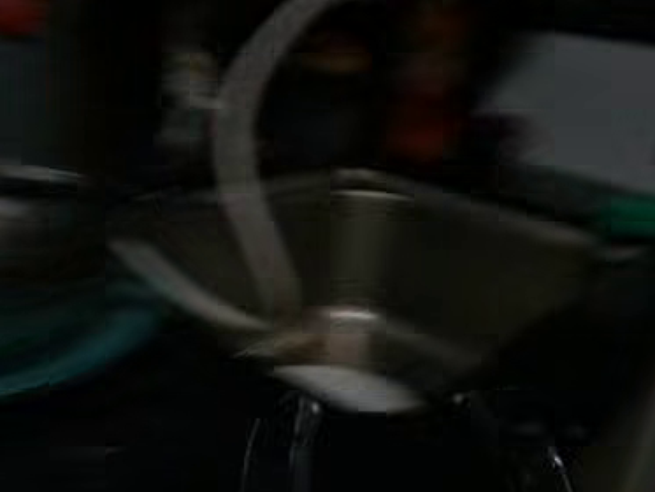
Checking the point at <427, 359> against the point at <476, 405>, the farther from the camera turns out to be the point at <427, 359>.
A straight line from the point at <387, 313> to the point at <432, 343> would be 6.2 cm long.
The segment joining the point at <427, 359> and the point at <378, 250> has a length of 13.2 cm.
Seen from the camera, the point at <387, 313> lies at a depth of 80.7 cm.
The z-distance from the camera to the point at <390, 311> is 80.7 cm.
